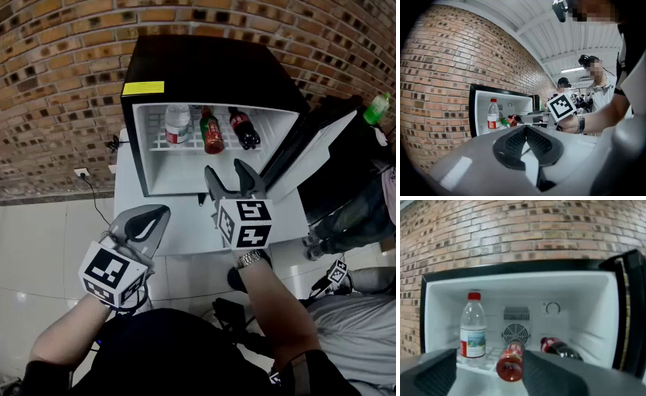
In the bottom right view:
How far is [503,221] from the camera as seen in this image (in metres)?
0.60

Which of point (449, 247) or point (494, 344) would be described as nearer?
point (494, 344)

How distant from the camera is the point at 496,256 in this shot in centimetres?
58.2

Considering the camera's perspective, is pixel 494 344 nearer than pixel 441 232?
Yes

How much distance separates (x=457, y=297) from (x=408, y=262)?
0.88 meters

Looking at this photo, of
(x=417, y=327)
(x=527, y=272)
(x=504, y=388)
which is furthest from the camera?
(x=417, y=327)

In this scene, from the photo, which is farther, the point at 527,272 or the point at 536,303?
the point at 536,303

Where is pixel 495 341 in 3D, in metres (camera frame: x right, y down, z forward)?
(-0.091, 0.157, 0.373)

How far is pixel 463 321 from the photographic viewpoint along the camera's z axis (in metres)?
0.22

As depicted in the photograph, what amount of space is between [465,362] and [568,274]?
273 millimetres

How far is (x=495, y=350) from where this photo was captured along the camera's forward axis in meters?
0.33

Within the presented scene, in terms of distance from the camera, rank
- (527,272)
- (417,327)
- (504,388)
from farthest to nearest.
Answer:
(417,327)
(504,388)
(527,272)

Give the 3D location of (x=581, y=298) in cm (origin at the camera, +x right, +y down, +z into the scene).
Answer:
(14.8, 0.1, 28.5)

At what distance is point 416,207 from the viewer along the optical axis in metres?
0.66

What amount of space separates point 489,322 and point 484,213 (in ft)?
2.30

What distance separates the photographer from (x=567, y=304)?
37.1 centimetres

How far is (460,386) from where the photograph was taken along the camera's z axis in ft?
0.93

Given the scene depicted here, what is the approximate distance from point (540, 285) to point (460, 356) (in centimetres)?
27.4

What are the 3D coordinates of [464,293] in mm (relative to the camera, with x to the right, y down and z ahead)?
(-160, -14, 276)

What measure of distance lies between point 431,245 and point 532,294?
81.7cm

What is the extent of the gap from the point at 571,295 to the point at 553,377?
0.32 m

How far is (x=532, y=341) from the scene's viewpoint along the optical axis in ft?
1.21

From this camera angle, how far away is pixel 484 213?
607 millimetres
